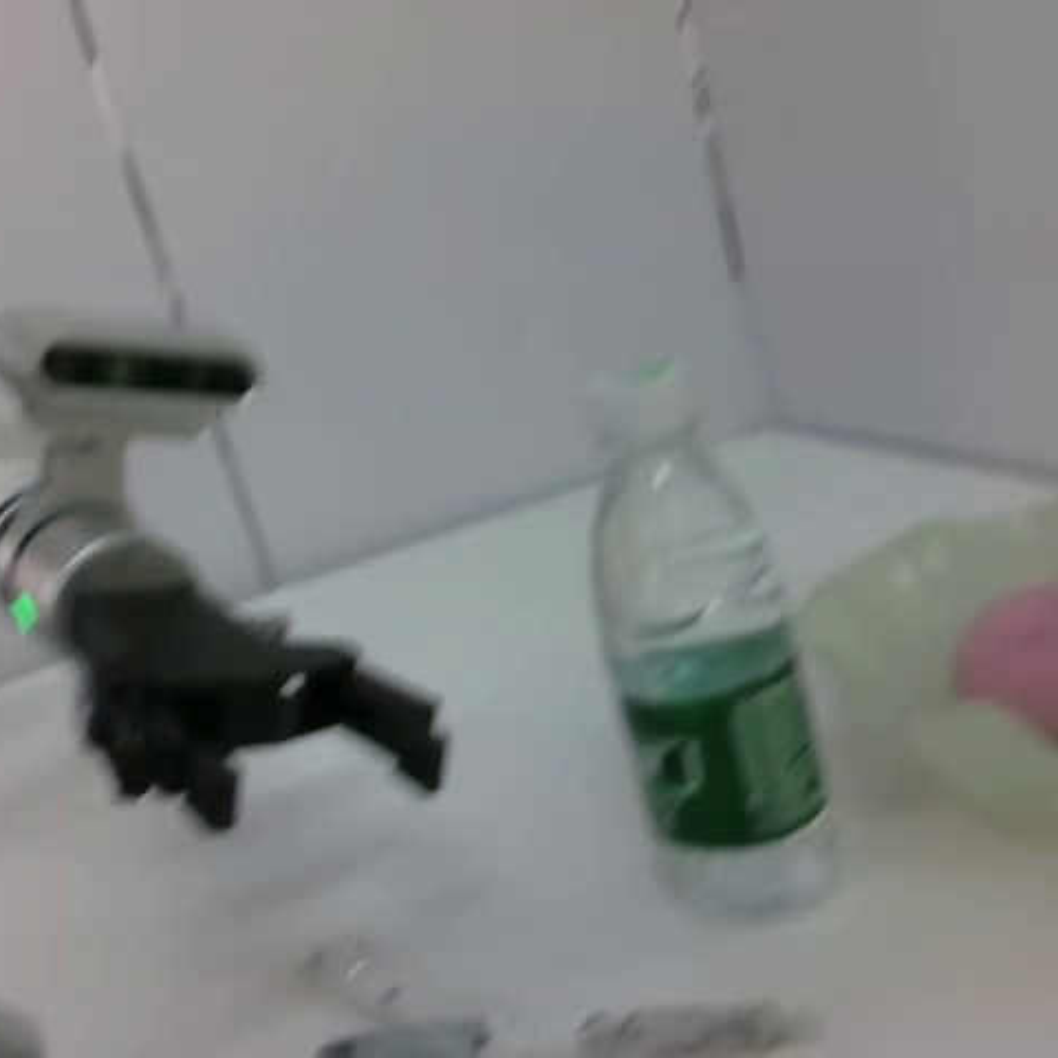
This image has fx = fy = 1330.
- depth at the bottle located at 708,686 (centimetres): 39.8
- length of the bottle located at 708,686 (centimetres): 17.5
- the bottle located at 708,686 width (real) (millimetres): 58
